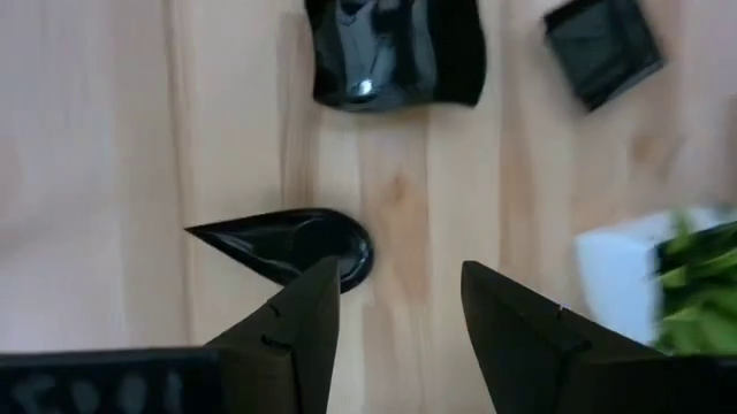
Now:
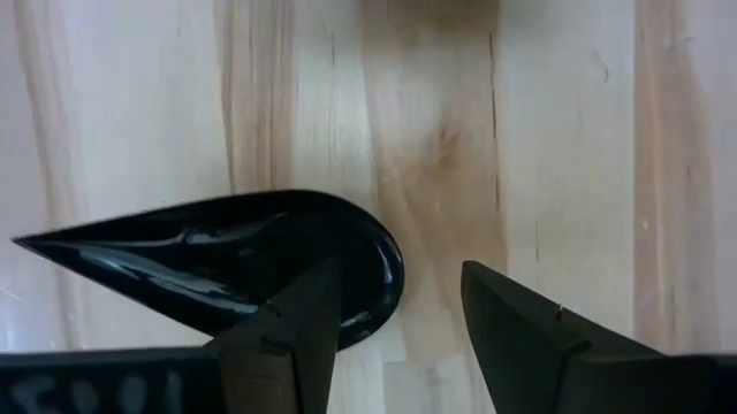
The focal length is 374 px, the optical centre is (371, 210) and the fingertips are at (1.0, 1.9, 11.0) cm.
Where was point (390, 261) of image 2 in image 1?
[366, 249]
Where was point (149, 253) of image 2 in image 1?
[247, 239]
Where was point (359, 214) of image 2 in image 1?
[352, 222]
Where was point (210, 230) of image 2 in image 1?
[274, 228]
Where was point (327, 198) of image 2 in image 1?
[334, 213]
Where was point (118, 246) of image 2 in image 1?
[233, 235]
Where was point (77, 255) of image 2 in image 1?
[217, 239]
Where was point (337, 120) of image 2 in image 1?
[342, 171]
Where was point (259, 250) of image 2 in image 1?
[296, 241]
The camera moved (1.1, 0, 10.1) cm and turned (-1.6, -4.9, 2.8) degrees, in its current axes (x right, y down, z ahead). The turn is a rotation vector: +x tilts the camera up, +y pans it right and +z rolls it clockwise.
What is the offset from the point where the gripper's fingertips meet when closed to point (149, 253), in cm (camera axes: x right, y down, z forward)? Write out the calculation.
Match in image 1: (247, 239)
Lens distortion: small
Corrected for the turn = (247, 239) rotated by (1.6, 4.9, -2.8) degrees = (283, 233)
Shift in x = 283 - 149 = 134 px
Pixels from centre = 283 - 371 = -88 px
Depth = (focal length × move right - pixels from centre × move ahead) / shift = (374 × 1.1 - (-88) × 10.1) / 134 = (411.4 - (-888.8)) / 134 = 1300.2 / 134 = 9.7 cm
Right of the camera = (x - centre x) × depth / focal length = (149 - 371) × 9.7 / 374 = -5.8 cm
Down from the camera = (y - centre y) × depth / focal length = (253 - 210) × 9.7 / 374 = 1.1 cm
Offset = (right, down, depth) - fingertips = (-5.8, 1.1, 9.7) - (1.0, 1.9, 11.0) = (-6.8, -0.8, -1.3) cm
Between the fingers? no
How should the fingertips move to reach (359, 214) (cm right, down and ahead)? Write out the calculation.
Match in image 1: (352, 222)
Lens distortion: small
Corrected for the turn = (352, 222) rotated by (1.6, 4.9, -2.8) degrees = (384, 212)
Shift in x = 384 - 359 = 25 px
Pixels from centre = 384 - 371 = 13 px
Depth = (focal length × move right - pixels from centre × move ahead) / shift = (374 × 1.1 - 13 × 10.1) / 25 = (411.4 - 131.3) / 25 = 280.1 / 25 = 11.2 cm
Right of the camera = (x - centre x) × depth / focal length = (359 - 371) × 11.2 / 374 = -0.4 cm
Down from the camera = (y - centre y) × depth / focal length = (214 - 210) × 11.2 / 374 = 0.1 cm
Offset = (right, down, depth) - fingertips = (-0.4, 0.1, 11.2) - (1.0, 1.9, 11.0) = (-1.4, -1.8, 0.2) cm
Between the fingers? maybe
